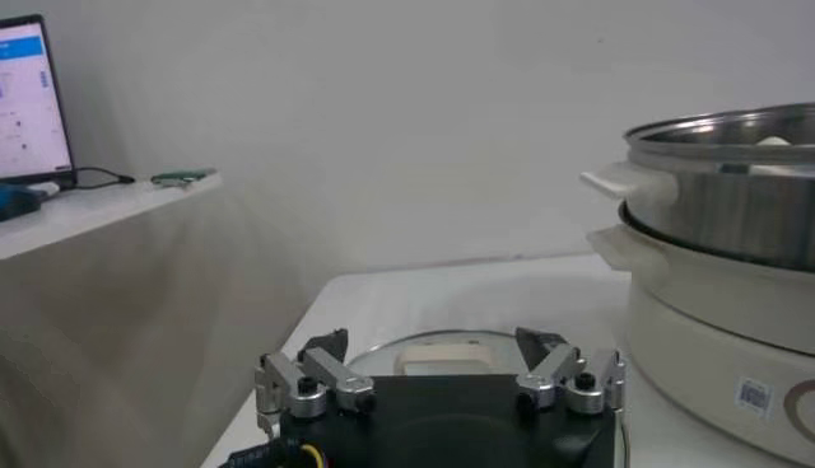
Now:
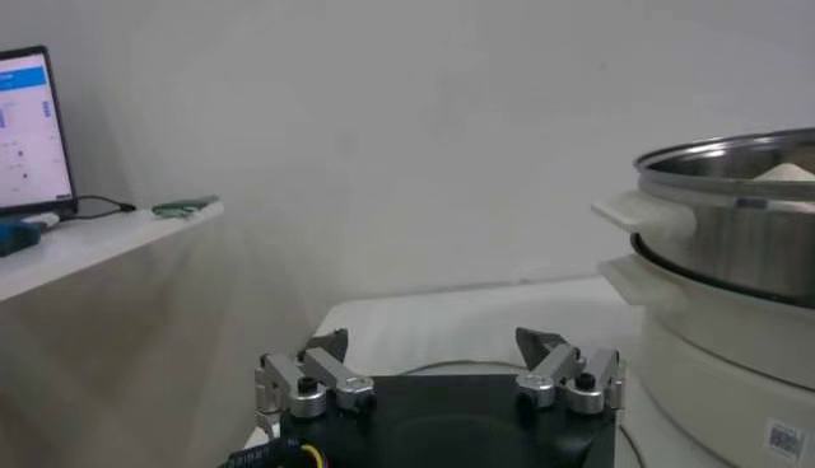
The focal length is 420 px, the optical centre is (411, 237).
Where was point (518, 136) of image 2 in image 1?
[515, 113]
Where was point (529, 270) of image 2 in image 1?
[523, 247]
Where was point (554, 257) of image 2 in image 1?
[548, 235]
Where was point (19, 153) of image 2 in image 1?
[18, 123]
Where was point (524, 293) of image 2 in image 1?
[517, 269]
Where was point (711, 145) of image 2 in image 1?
[700, 121]
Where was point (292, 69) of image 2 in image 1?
[290, 42]
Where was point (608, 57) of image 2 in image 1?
[605, 35]
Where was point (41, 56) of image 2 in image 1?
[37, 26]
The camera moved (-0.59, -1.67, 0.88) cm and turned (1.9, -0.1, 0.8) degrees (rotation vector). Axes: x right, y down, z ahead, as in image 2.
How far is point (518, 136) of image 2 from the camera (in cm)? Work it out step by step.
Match in image 1: (515, 113)
Lens distortion: small
With the camera's turn undone = (515, 113) rotated by (-1.9, 0.1, -0.8) degrees = (513, 127)
Parallax in y = 127 − 136 = -9 px, too small to triangulate
Depth ≈ 62.8 cm
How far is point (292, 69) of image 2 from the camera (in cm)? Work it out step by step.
Match in image 1: (290, 42)
Lens distortion: small
With the camera's turn undone = (290, 42) rotated by (-1.9, 0.1, -0.8) degrees = (290, 60)
Parallax in y = 60 − 69 = -9 px, too small to triangulate
Depth ≈ 63.4 cm
